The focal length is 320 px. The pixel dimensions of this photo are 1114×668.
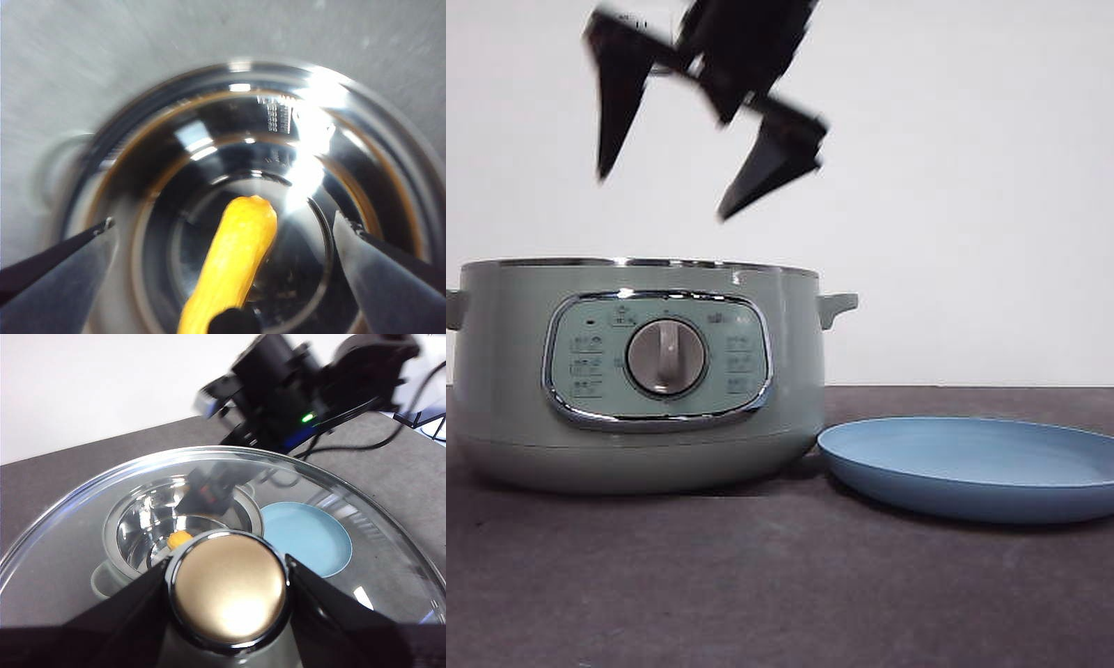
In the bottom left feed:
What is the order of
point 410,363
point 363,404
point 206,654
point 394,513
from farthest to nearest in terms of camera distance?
point 394,513, point 363,404, point 410,363, point 206,654

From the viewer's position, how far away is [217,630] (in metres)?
0.090

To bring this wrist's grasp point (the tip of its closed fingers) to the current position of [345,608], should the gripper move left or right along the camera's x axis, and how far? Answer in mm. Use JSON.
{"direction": "right", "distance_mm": 32}

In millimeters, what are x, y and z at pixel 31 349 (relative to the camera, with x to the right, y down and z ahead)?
(-411, -320, 661)

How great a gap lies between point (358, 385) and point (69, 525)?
0.876 ft

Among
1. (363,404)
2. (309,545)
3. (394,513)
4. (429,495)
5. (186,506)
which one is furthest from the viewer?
(429,495)

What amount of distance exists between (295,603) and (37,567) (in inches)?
5.41

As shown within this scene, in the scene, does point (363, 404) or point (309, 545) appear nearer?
point (363, 404)

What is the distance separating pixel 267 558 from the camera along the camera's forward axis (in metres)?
0.104

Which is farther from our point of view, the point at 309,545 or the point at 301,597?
the point at 309,545

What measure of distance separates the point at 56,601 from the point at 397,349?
30.7 centimetres

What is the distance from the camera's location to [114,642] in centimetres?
7.6

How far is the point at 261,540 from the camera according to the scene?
10.8 cm

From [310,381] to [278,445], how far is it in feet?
0.232

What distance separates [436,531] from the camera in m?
0.671

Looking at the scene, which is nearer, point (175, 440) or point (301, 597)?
point (301, 597)

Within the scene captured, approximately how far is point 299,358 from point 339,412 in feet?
0.216

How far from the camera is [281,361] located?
294 millimetres

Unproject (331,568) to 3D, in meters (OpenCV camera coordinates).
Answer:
(0.192, 0.125, 0.585)

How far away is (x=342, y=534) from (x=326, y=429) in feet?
1.194

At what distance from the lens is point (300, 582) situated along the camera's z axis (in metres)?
0.104

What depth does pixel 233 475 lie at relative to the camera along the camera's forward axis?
0.215m

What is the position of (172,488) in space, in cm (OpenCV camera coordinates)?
(-3.6, -0.8, 20.5)

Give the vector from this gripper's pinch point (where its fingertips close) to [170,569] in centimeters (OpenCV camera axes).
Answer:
(-2.0, -0.3, -2.1)

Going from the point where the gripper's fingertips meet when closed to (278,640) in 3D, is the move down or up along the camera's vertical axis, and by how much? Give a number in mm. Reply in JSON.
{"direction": "down", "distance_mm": 24}

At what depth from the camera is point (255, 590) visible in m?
0.098

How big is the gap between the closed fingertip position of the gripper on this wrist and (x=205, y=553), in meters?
0.031
